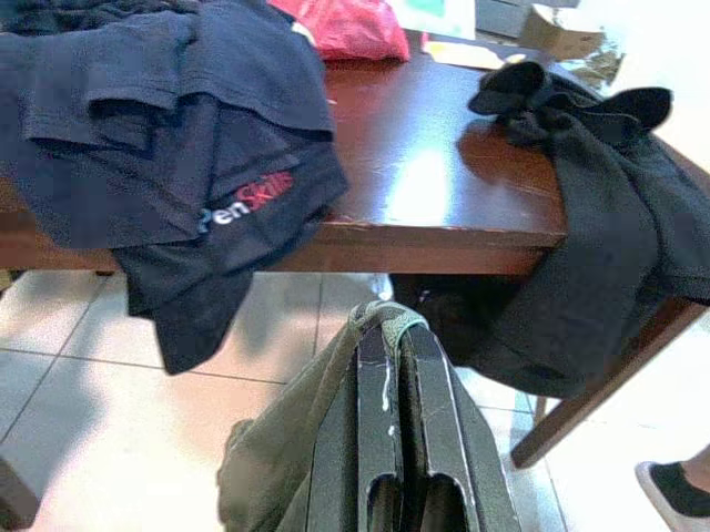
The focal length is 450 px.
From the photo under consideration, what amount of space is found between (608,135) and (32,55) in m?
0.546

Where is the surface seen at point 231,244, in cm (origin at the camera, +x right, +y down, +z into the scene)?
(-9.2, -1.7, 32.4)

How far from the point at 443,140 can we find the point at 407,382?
49.2cm

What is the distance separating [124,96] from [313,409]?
220mm

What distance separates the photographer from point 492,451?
0.070 meters

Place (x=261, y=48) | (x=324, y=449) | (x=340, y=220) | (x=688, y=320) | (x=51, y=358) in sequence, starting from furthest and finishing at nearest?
(x=51, y=358)
(x=688, y=320)
(x=340, y=220)
(x=261, y=48)
(x=324, y=449)

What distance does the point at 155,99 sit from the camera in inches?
10.02

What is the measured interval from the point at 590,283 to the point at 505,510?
442 mm

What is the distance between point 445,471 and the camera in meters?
0.065

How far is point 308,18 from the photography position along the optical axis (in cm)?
60.6

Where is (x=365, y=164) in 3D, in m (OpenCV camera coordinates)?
(0.009, -0.106, 0.455)

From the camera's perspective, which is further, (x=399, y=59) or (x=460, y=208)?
(x=399, y=59)

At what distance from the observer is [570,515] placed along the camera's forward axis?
86.4cm

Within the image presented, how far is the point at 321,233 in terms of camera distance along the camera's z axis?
14.98 inches

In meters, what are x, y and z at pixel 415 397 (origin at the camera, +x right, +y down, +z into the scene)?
(0.010, 0.023, 0.078)

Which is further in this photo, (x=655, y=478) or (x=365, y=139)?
(x=655, y=478)

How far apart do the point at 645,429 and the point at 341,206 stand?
105.8 cm

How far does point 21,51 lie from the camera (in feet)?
0.874

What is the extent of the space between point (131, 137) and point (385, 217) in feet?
0.690

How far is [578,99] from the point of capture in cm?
52.4

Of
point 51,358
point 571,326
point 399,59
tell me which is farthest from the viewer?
point 51,358

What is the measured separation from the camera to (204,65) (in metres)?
0.277
